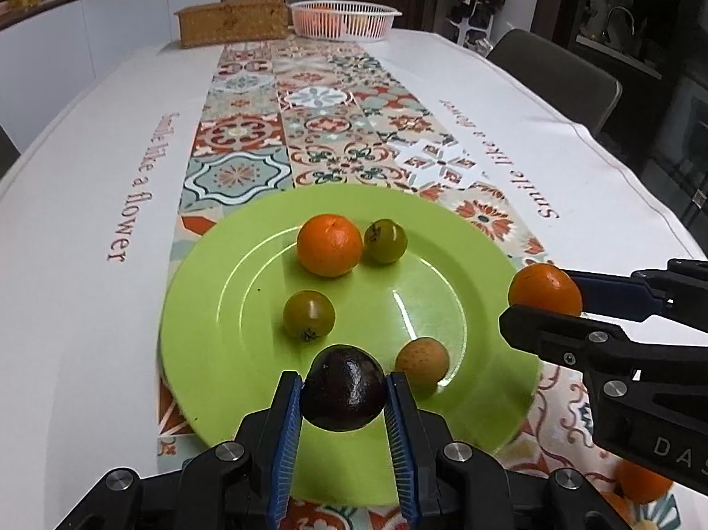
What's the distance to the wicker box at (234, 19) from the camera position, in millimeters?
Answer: 650 millimeters from the camera.
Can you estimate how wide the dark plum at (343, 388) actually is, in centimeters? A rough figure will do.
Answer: Just about 3 centimeters.
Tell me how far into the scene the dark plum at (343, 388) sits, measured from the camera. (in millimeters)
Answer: The camera is 109 millimeters from the dark plum at (343, 388).
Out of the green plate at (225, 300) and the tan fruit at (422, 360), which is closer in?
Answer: The tan fruit, it seems.
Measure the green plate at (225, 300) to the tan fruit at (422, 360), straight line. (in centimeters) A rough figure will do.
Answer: approx 12 centimeters
